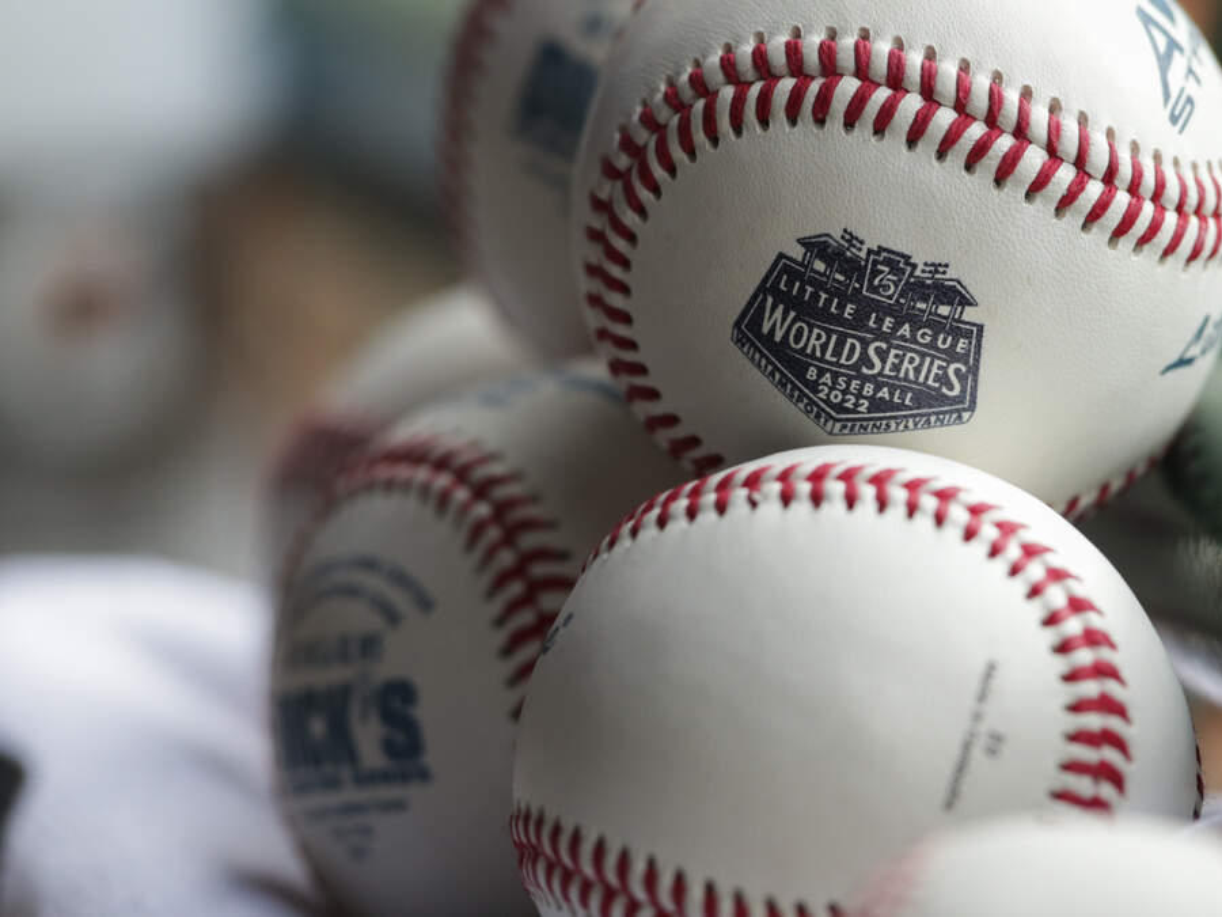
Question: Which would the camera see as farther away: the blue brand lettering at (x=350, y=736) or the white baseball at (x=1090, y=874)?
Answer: The blue brand lettering

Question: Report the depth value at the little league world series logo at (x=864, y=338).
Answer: 28.9 cm

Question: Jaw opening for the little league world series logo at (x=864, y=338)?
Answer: 2.9 cm

